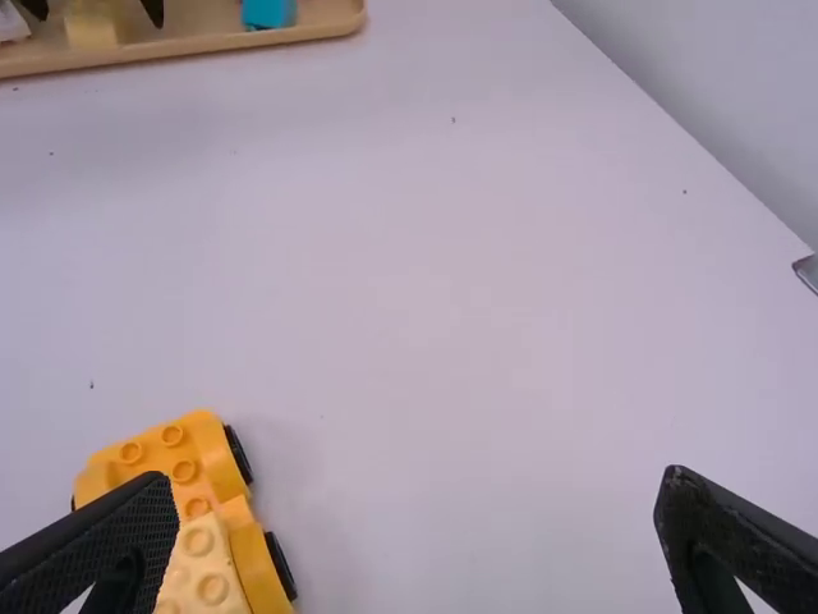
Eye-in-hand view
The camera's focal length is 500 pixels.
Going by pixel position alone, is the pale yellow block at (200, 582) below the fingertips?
yes
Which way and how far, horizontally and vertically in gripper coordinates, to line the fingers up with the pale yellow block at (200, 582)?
0.070m to the left and 0.078m down
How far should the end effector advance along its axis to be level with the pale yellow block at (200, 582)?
roughly 0.037m
